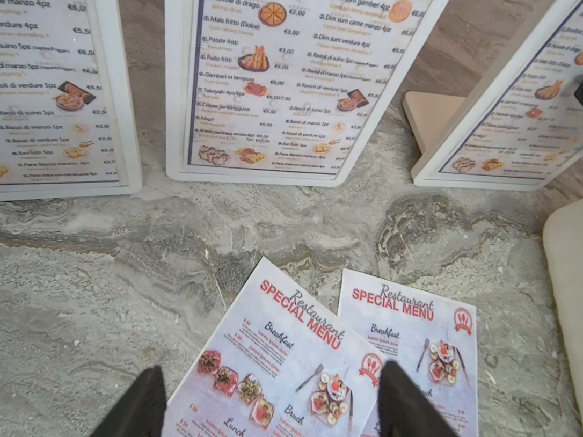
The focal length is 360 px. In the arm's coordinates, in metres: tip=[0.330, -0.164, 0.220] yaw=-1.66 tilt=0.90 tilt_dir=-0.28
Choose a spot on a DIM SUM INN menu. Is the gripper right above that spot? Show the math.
DIM SUM INN menu: pixel (300, 39)
Spot straight below the gripper: (209, 353)
Gap right in the picture ≈ 0.034 m
Gap up in the picture ≈ 0.171 m
Picture right, in the arm's axes = (cos(yaw), sin(yaw)) = (cos(-1.66), sin(-1.66)) = (-0.089, -0.996)
Picture up, in the arm's axes = (-sin(yaw), cos(yaw)) = (0.996, -0.089)
Move = gap right × picture right + gap up × picture up = 0.034 × (-0.089, -0.996) + 0.171 × (0.996, -0.089) = (0.167, -0.049) m
New position = tip + move = (0.330, -0.164) + (0.167, -0.049) = (0.497, -0.213) m
Distance to move = √(0.167² + (-0.049)²) = 0.174 m
Lined up (within 0.02 m)? 0.174 ≥ 0.02, so no
